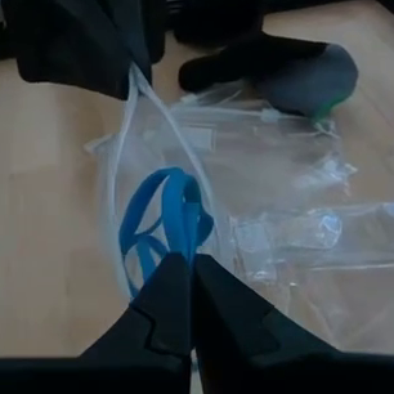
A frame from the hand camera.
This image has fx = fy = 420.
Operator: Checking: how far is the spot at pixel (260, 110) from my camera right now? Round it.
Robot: 39 centimeters.
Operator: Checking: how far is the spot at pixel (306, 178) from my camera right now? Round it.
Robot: 34 centimeters.
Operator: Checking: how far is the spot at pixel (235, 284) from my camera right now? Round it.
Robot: 9 centimeters.
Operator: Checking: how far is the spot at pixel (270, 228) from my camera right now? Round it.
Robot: 31 centimeters.
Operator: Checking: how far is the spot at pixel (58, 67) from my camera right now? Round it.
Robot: 18 centimeters.
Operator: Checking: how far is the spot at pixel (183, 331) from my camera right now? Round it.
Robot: 7 centimeters.
